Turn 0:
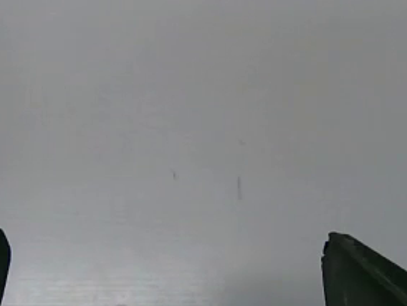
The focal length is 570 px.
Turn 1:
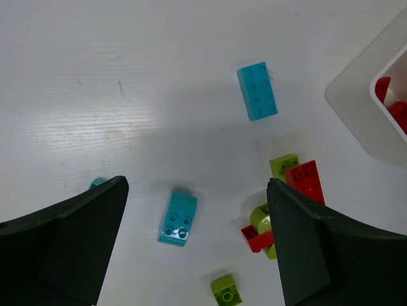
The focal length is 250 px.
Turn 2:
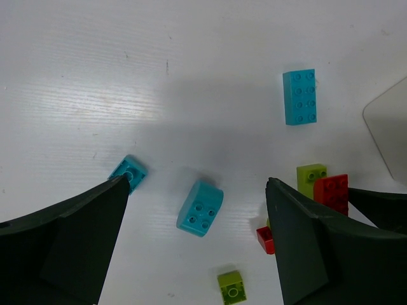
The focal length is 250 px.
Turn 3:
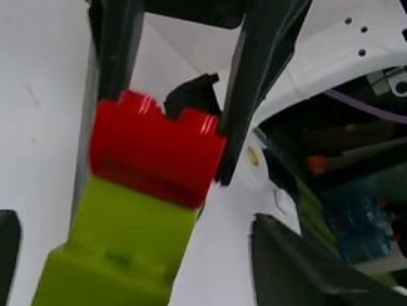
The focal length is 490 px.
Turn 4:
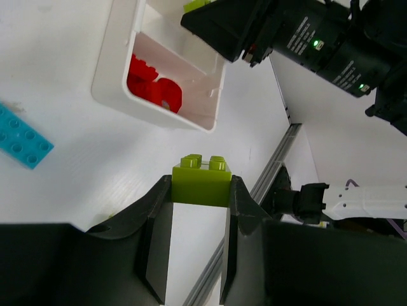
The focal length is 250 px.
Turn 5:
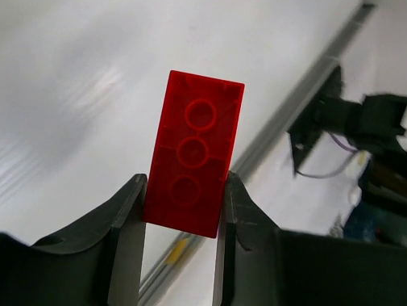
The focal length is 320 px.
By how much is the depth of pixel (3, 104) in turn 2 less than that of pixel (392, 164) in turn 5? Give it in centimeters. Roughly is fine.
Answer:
382 centimetres
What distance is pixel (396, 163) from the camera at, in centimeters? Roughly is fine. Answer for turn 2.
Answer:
approx. 32 centimetres
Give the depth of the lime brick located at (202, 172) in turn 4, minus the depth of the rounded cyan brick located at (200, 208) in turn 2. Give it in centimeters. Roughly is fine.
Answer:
-15 centimetres
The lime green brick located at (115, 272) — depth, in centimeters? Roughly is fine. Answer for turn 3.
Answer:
approx. 12 centimetres
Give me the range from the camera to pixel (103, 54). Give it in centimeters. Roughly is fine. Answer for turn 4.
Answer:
approx. 29 centimetres
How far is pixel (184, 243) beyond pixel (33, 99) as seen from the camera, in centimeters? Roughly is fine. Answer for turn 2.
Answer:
approx. 6 centimetres
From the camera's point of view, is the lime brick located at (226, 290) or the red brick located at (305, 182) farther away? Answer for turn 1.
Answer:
the lime brick
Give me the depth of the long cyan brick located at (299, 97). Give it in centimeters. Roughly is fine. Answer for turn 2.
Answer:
approx. 29 centimetres
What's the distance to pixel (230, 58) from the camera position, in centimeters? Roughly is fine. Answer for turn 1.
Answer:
approx. 30 centimetres
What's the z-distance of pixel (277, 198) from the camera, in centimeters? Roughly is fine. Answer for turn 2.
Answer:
approx. 12 centimetres
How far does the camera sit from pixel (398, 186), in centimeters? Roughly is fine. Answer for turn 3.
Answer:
approx. 463 centimetres
